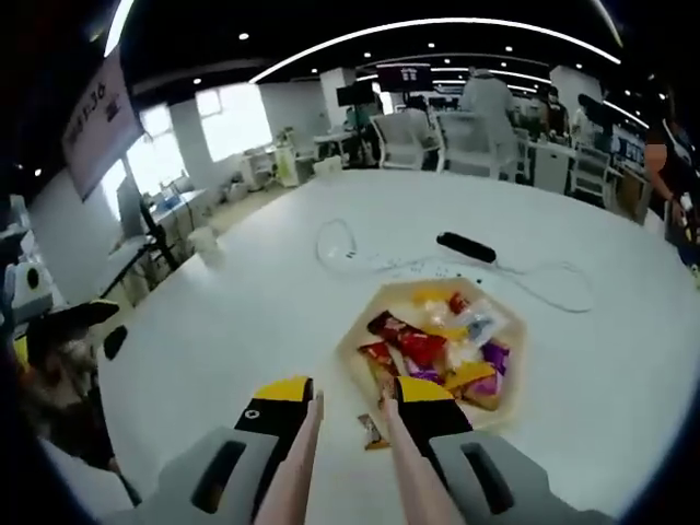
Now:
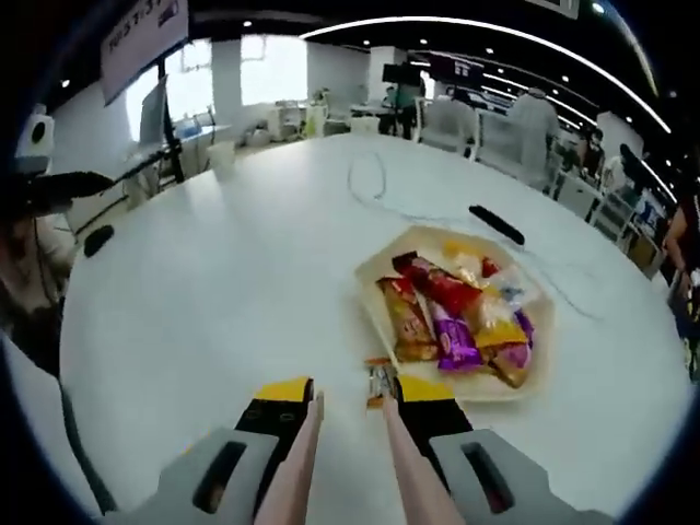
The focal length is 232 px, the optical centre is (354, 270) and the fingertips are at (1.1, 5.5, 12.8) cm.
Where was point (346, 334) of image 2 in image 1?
[341, 398]
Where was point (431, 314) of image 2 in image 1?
[406, 369]
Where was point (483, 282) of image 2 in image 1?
[452, 323]
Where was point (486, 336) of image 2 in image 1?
[453, 379]
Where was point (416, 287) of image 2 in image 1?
[392, 345]
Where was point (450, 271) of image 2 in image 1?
[417, 325]
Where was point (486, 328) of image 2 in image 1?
[452, 372]
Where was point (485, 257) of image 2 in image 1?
[454, 294]
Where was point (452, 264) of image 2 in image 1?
[421, 314]
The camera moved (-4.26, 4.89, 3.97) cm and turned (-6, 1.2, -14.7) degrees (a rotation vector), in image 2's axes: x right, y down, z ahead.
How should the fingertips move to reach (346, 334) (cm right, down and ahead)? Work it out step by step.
Same point in image 1: (341, 398)
Lens distortion: too large to triangulate
Depth ≈ 18.9 cm
Right of the camera = (x - centre x) × depth / focal length = (346 - 354) × 18.9 / 232 = -0.7 cm
Down from the camera = (y - centre y) × depth / focal length = (334 - 270) × 18.9 / 232 = 5.2 cm
From the fingertips = (right, down, depth) - fingertips = (-0.7, 5.2, 18.9) - (1.1, 5.5, 12.8) = (-1.8, -0.3, 6.1) cm
Would closing now pinch that exact spot? no
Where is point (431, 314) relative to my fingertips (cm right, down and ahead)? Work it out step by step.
Same point in image 1: (406, 369)
Lens distortion: small
Corrected for the turn = (406, 369) rotated by (6, -1.2, 14.7) degrees = (376, 350)
Disparity in x = 376 - 431 = -55 px
Pixels from centre = 376 - 354 = 22 px
Depth = (focal length × move right - pixels from centre × move ahead) / disparity = (232 × (-4.26) - 22 × 3.97) / (-55) = (-988.32 - 87.34) / (-55) = -1075.66 / (-55) = 19.6 cm
Right of the camera ≈ 6.9 cm
Down from the camera ≈ 3.9 cm
From the fingertips = (right, down, depth) - fingertips = (6.9, 3.9, 19.6) - (1.1, 5.5, 12.8) = (5.8, -1.6, 6.8) cm
Would closing now pinch that exact spot? no
